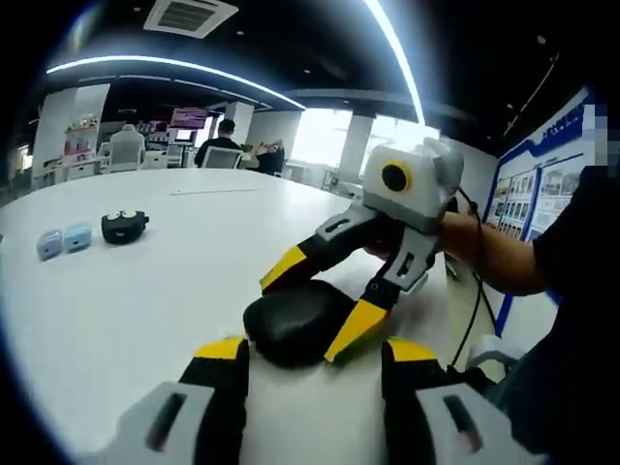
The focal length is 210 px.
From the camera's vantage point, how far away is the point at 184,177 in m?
0.62

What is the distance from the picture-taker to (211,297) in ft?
0.51

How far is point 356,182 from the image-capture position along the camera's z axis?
4634mm

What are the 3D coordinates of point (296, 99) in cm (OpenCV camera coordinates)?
(-47.1, -390.4, 447.9)

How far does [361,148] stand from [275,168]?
2.33 metres

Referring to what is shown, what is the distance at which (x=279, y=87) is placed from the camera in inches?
148.48

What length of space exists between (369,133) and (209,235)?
5074 millimetres

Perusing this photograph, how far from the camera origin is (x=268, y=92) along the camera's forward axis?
3891 mm

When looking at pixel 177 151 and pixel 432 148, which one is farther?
pixel 177 151

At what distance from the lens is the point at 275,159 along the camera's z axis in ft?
10.97

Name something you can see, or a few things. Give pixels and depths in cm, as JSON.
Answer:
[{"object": "black oval earbud case", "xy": [291, 327], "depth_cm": 11.8}, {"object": "white table", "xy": [145, 291], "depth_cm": 12.9}]

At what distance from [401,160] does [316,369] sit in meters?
0.16

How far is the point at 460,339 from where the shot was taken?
120.5 centimetres

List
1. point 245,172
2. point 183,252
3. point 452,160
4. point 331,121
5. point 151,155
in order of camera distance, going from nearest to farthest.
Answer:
point 452,160 → point 183,252 → point 245,172 → point 151,155 → point 331,121

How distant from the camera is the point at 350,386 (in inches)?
4.29

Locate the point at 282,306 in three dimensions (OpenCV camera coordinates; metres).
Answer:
(-0.021, 0.041, 0.130)

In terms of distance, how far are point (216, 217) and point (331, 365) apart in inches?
11.90

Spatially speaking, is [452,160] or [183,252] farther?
[183,252]
